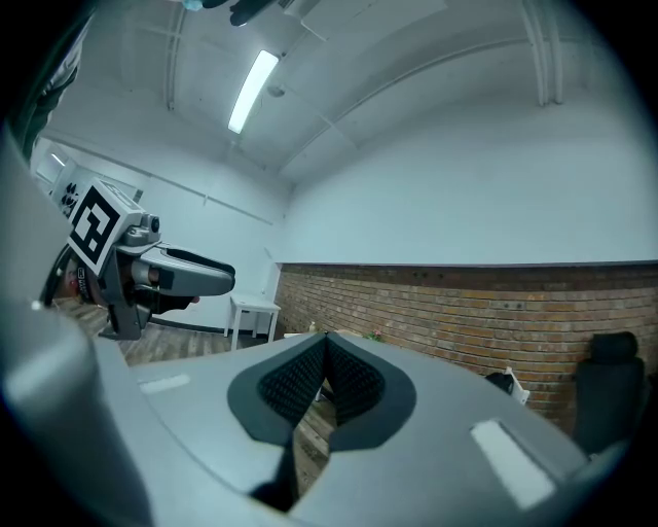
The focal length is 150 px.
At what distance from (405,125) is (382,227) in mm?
1317

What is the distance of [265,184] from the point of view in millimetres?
2729

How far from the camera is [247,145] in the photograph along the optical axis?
2.21 m

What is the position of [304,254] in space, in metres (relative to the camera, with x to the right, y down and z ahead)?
(-0.320, -0.062, 2.076)

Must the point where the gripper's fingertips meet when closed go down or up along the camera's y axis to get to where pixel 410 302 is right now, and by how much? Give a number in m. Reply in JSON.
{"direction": "down", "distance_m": 0.273}

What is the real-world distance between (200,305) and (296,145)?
3.00m

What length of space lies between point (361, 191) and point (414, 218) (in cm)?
73.0

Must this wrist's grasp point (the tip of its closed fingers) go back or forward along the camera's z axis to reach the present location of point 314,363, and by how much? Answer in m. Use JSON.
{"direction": "back", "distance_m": 0.022}

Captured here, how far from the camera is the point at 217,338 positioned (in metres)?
1.97

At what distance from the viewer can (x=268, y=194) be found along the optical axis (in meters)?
2.78

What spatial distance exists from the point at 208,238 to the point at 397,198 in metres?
2.68

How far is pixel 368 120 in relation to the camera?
1.50m

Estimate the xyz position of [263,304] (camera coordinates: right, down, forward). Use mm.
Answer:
(-898, 622, 2017)

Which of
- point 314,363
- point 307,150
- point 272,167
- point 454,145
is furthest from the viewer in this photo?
point 272,167

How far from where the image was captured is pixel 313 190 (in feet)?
7.93

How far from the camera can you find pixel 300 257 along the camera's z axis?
212.7 cm

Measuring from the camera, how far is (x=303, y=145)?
6.874 feet

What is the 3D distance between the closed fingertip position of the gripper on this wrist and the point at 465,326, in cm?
116.2

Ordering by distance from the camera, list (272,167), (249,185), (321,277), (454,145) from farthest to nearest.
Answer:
1. (272,167)
2. (249,185)
3. (321,277)
4. (454,145)

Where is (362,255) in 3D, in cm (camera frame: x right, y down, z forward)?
(30.4, -3.2, 137.0)

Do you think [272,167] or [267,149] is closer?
[267,149]

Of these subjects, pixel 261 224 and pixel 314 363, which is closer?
pixel 314 363

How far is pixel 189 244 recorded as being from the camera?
6.332 feet

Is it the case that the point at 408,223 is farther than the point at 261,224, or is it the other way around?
the point at 261,224

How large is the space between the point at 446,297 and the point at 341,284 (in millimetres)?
999

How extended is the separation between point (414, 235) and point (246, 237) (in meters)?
2.55

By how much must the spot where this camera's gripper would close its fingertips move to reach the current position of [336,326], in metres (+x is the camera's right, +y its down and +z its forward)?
(0.092, 0.645, 1.421)
